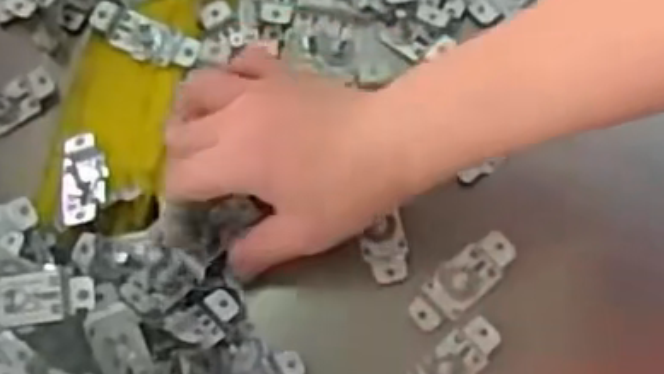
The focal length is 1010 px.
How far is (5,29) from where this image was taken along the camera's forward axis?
0.599 meters

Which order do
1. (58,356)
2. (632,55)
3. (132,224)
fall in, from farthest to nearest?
(132,224) > (58,356) > (632,55)

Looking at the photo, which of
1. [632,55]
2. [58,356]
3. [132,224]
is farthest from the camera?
[132,224]

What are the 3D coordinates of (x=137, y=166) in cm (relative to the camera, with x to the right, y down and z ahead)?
(-11.2, -1.2, 58.2)

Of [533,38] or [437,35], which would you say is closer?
[533,38]

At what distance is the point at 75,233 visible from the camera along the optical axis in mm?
535

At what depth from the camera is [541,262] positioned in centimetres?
58.6

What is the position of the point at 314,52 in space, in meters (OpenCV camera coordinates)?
(-0.010, -0.077, 0.585)

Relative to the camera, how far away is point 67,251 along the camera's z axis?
524 millimetres

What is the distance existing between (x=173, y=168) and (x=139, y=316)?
0.252 feet

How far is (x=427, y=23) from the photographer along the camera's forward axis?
0.579m

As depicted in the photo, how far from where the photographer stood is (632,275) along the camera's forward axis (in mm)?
580

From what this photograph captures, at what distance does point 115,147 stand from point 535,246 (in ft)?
0.819

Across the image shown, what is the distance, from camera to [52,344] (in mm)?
486

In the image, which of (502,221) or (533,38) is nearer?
(533,38)

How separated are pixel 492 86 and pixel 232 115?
132mm

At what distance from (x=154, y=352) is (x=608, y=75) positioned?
0.247m

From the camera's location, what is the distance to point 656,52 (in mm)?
426

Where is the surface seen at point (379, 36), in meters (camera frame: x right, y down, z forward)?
(0.027, -0.085, 0.582)

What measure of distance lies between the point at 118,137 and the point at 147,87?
0.110ft

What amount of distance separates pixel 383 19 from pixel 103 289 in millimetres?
223

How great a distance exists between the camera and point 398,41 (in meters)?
0.581
